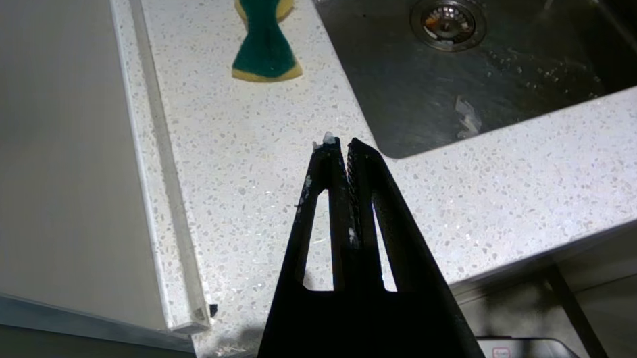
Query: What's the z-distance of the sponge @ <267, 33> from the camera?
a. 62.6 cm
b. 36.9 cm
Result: b
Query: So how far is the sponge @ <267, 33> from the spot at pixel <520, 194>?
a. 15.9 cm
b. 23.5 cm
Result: b
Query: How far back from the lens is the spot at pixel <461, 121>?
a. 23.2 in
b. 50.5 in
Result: a
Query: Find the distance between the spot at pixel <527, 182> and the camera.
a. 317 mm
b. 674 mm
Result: a
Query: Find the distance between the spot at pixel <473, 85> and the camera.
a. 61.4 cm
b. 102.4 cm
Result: a
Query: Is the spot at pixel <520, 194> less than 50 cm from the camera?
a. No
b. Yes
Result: b
